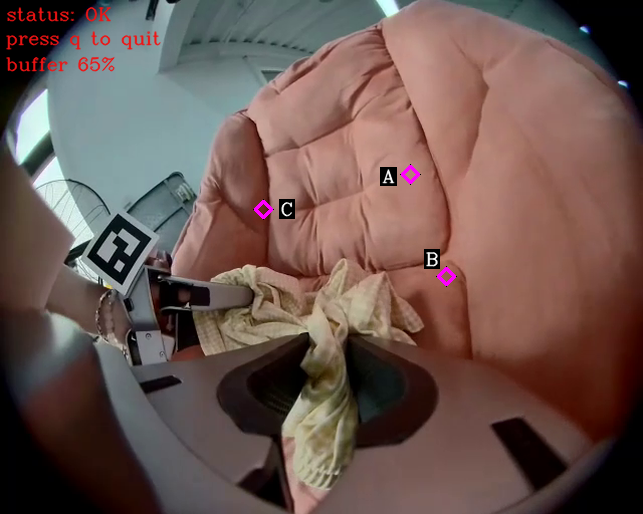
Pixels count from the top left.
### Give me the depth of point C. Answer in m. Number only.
0.337

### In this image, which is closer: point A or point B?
point B

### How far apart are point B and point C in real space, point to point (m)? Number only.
0.370

